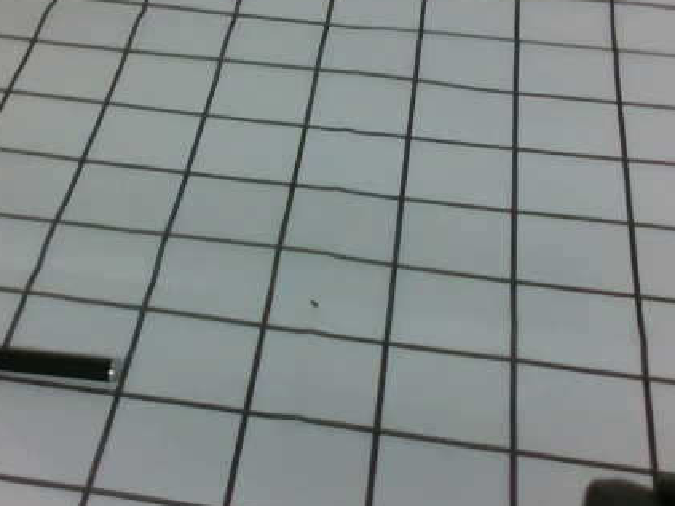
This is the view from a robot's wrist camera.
The point at <139, 503> is at a depth of 14.7 inches.
The point at <554, 300> is at a depth of 17.7 inches.
Between the point at <31, 476> and the point at <562, 126>, the one closer to the camera is the point at <31, 476>.
Comparing how far the point at <655, 414> and the point at <109, 16> are from the camera, the farther is the point at <109, 16>.
The photo places the point at <56, 109> at a depth of 20.0 inches.
